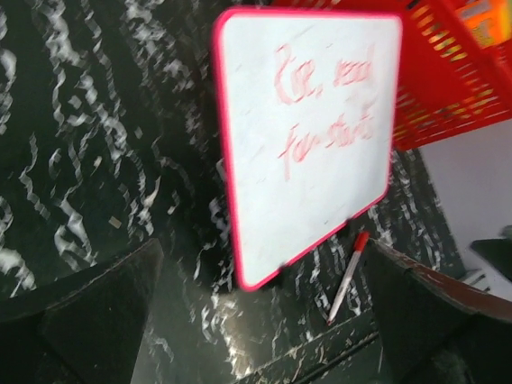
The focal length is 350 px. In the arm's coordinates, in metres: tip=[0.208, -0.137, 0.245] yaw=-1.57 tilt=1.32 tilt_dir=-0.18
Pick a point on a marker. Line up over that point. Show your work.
Marker: at (333, 307)
Where the gripper would land: (112, 297)
Error right in the picture: about 0.293 m
Error up in the picture: about 0.008 m (measured parallel to the ground, though from here the point appears below the landing spot)
Picture right, in the arm's axes = (cos(yaw), sin(yaw)) = (cos(-1.57), sin(-1.57)) = (0.001, -1.000)
Picture up, in the arm's axes = (-sin(yaw), cos(yaw)) = (1.000, 0.001)
Move = error right * picture right + error up * picture up = 0.293 * (0.001, -1.000) + 0.008 * (1.000, 0.001) = (0.008, -0.293) m
New position = tip + move = (0.208, -0.137) + (0.008, -0.293) = (0.216, -0.430) m
Distance to move = sqrt(0.008^2 + (-0.293)^2) = 0.293 m
Lined up to begin with (within 0.02 m)? 0.293 >= 0.02, so no
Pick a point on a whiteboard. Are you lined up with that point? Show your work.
Whiteboard: at (306, 77)
Where the gripper would land: (112, 297)
Error right in the picture: about 0.119 m
Error up in the picture: about 0.216 m
Picture right, in the arm's axes = (cos(yaw), sin(yaw)) = (cos(-1.57), sin(-1.57)) = (0.001, -1.000)
Picture up, in the arm's axes = (-sin(yaw), cos(yaw)) = (1.000, 0.001)
Move = error right * picture right + error up * picture up = 0.119 * (0.001, -1.000) + 0.216 * (1.000, 0.001) = (0.216, -0.119) m
New position = tip + move = (0.208, -0.137) + (0.216, -0.119) = (0.424, -0.256) m
Distance to move = sqrt(0.216^2 + (-0.119)^2) = 0.247 m
Lined up (within 0.02 m)? 0.247 >= 0.02, so no
